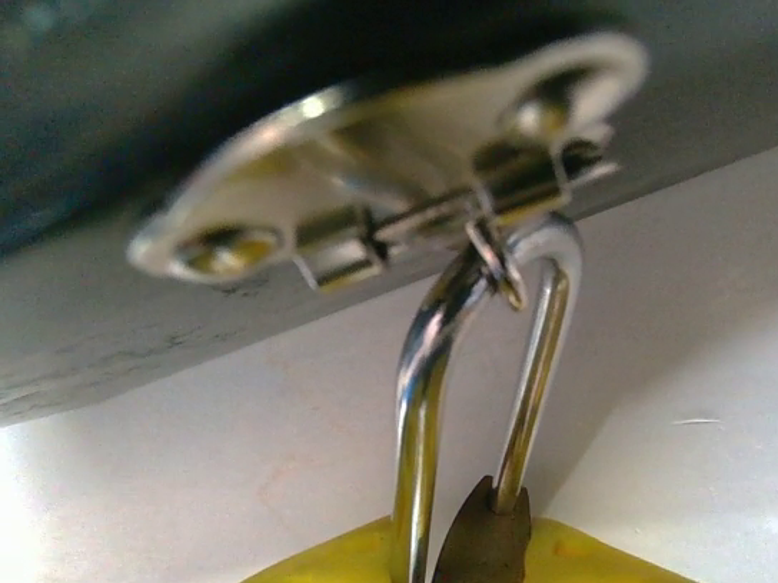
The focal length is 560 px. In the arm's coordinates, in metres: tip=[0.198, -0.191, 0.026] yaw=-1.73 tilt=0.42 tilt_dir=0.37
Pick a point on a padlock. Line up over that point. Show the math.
Padlock: at (479, 579)
Where the gripper would land: (467, 551)
Offset right in the picture ≈ 0.004 m
Offset up in the picture ≈ 0.002 m
Picture right, in the arm's axes = (cos(yaw), sin(yaw)) = (cos(-1.73), sin(-1.73)) = (-0.159, -0.987)
Picture up, in the arm's axes = (-sin(yaw), cos(yaw)) = (0.987, -0.159)
Move = offset right * picture right + offset up * picture up = 0.004 * (-0.159, -0.987) + 0.002 * (0.987, -0.159) = (0.001, -0.004) m
New position = tip + move = (0.198, -0.191) + (0.001, -0.004) = (0.199, -0.195) m
Length of the move = sqrt(0.001^2 + (-0.004)^2) = 0.004 m
Lined up to begin with (within 0.02 m)? 0.004 < 0.02, so yes
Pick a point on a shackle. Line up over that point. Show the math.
Shackle: at (418, 415)
Where the gripper would land: (467, 551)
Offset right in the picture ≈ -0.001 m
Offset up in the picture ≈ 0.029 m
Picture right, in the arm's axes = (cos(yaw), sin(yaw)) = (cos(-1.73), sin(-1.73)) = (-0.159, -0.987)
Picture up, in the arm's axes = (-sin(yaw), cos(yaw)) = (0.987, -0.159)
Move = offset right * picture right + offset up * picture up = -0.001 * (-0.159, -0.987) + 0.029 * (0.987, -0.159) = (0.029, -0.004) m
New position = tip + move = (0.198, -0.191) + (0.029, -0.004) = (0.227, -0.195) m
Length of the move = sqrt(0.029^2 + (-0.004)^2) = 0.029 m
Lined up to begin with (within 0.02 m)? 0.029 >= 0.02, so no
